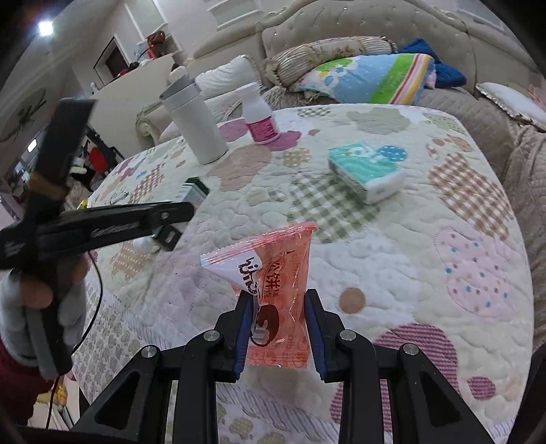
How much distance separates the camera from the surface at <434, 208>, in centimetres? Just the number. 16.4
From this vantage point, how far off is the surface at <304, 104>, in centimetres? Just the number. 76.4
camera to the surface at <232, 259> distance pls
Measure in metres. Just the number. 0.110
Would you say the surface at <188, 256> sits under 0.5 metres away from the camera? yes
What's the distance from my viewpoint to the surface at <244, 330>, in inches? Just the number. 3.4
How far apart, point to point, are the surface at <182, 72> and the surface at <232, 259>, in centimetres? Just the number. 219.9
